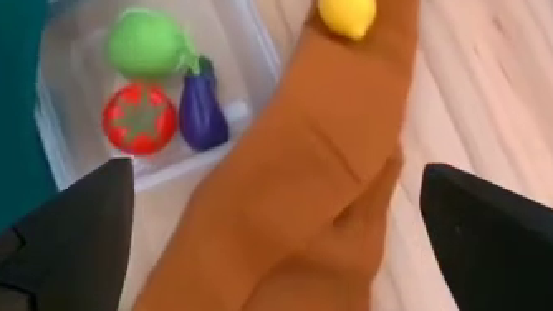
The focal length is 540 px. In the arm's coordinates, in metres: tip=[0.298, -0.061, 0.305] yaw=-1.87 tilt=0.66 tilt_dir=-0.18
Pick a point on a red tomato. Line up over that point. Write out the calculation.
Red tomato: pixel (139, 121)
Going straight down, the gripper lands at: (274, 236)
Error right in the image: about -0.093 m
Error up in the image: about 0.079 m
Image right, in the arm's axes = (cos(yaw), sin(yaw)) = (cos(-1.87), sin(-1.87)) = (-0.295, -0.956)
Image up, in the arm's axes = (-sin(yaw), cos(yaw)) = (0.956, -0.295)
Move = error right * image right + error up * image up = -0.093 * (-0.295, -0.956) + 0.079 * (0.956, -0.295) = (0.103, 0.066) m
Target = tip + move = (0.298, -0.061) + (0.103, 0.066) = (0.401, 0.005) m
Length of the move = sqrt(0.103^2 + 0.066^2) = 0.122 m
Lined up before moving (within 0.02 m)? 0.122 >= 0.02, so no
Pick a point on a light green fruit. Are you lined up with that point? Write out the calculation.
Light green fruit: pixel (151, 53)
Going straight down, the gripper lands at: (274, 236)
Error right in the image: about -0.088 m
Error up in the image: about 0.132 m
Image right, in the arm's axes = (cos(yaw), sin(yaw)) = (cos(-1.87), sin(-1.87)) = (-0.295, -0.956)
Image up, in the arm's axes = (-sin(yaw), cos(yaw)) = (0.956, -0.295)
Move = error right * image right + error up * image up = -0.088 * (-0.295, -0.956) + 0.132 * (0.956, -0.295) = (0.152, 0.045) m
Target = tip + move = (0.298, -0.061) + (0.152, 0.045) = (0.450, -0.016) m
Length of the move = sqrt(0.152^2 + 0.045^2) = 0.159 m
Lined up (within 0.02 m)? 0.159 >= 0.02, so no
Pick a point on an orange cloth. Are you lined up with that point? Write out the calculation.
Orange cloth: pixel (254, 298)
Going straight down, the gripper lands at: (274, 236)
Error right in the image: about -0.016 m
Error up in the image: about -0.043 m
Image right, in the arm's axes = (cos(yaw), sin(yaw)) = (cos(-1.87), sin(-1.87)) = (-0.295, -0.956)
Image up, in the arm's axes = (-sin(yaw), cos(yaw)) = (0.956, -0.295)
Move = error right * image right + error up * image up = -0.016 * (-0.295, -0.956) + (-0.043) * (0.956, -0.295) = (-0.036, 0.028) m
Target = tip + move = (0.298, -0.061) + (-0.036, 0.028) = (0.262, -0.033) m
Length of the move = sqrt((-0.036)^2 + 0.028^2) = 0.046 m
Lined up (within 0.02 m)? 0.046 >= 0.02, so no
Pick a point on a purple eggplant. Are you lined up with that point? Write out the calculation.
Purple eggplant: pixel (202, 121)
Going straight down, the gripper lands at: (274, 236)
Error right in the image: about -0.051 m
Error up in the image: about 0.083 m
Image right, in the arm's axes = (cos(yaw), sin(yaw)) = (cos(-1.87), sin(-1.87)) = (-0.295, -0.956)
Image up, in the arm's axes = (-sin(yaw), cos(yaw)) = (0.956, -0.295)
Move = error right * image right + error up * image up = -0.051 * (-0.295, -0.956) + 0.083 * (0.956, -0.295) = (0.094, 0.024) m
Target = tip + move = (0.298, -0.061) + (0.094, 0.024) = (0.392, -0.037) m
Length of the move = sqrt(0.094^2 + 0.024^2) = 0.097 m
Lined up (within 0.02 m)? 0.097 >= 0.02, so no
